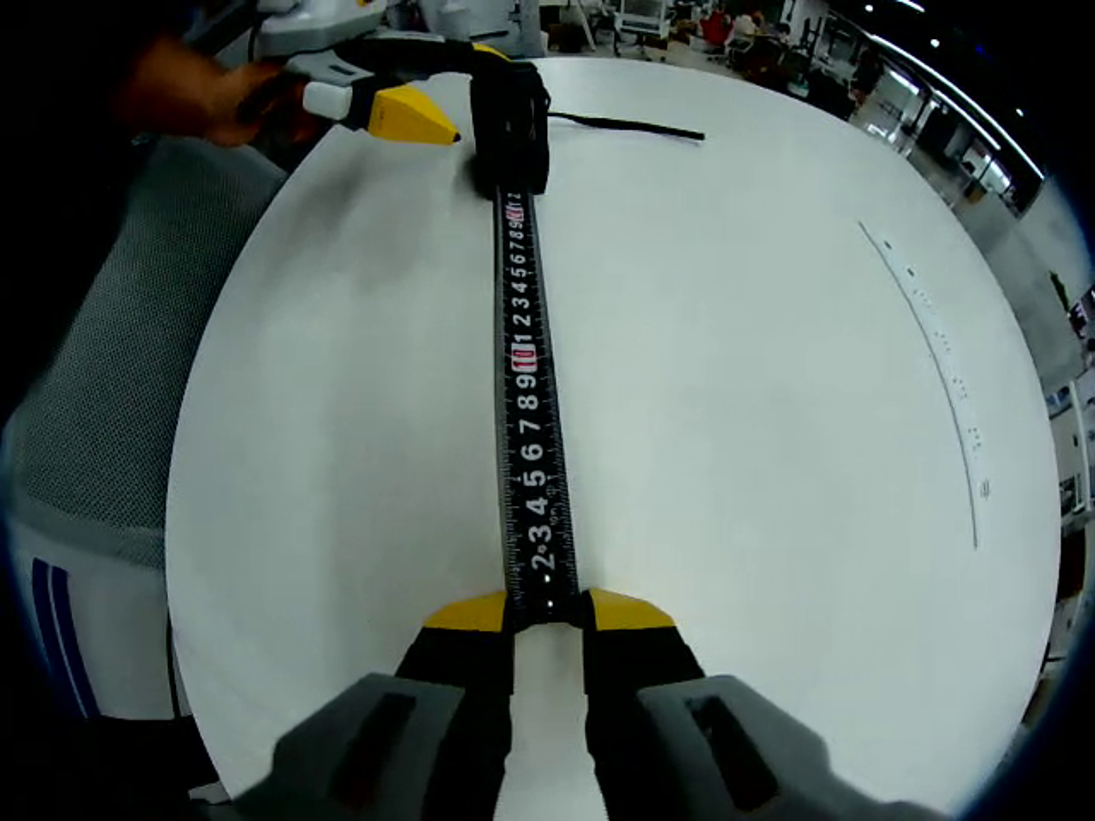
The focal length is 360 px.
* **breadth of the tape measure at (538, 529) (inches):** 1
